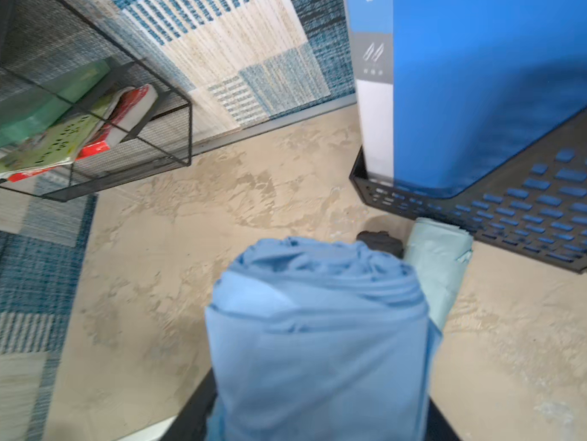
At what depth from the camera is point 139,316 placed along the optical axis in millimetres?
557

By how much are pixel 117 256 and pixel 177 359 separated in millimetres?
267

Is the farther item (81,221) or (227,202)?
(81,221)

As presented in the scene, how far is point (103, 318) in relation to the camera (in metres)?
0.597

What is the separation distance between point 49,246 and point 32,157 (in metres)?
0.311

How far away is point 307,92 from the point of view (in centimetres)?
52.6

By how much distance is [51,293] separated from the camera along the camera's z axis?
0.674 meters

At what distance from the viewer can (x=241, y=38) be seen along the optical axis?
431 mm

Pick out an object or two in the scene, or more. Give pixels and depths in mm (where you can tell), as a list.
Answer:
- mint umbrella [441, 253]: 331 mm
- light-blue umbrella [317, 350]
- black lattice file holder [569, 200]: 195 mm

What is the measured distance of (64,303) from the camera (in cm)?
69.1

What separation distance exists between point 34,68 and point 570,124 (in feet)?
2.186

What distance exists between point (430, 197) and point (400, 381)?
0.276 m

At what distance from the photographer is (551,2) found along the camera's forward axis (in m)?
0.153

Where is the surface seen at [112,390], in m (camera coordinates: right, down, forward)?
(-0.314, 0.275, 0.536)

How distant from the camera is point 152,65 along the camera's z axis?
468mm

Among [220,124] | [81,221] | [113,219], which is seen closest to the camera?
[220,124]

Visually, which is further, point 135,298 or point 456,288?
point 135,298

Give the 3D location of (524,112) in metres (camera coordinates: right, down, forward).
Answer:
(0.182, -0.079, 0.212)
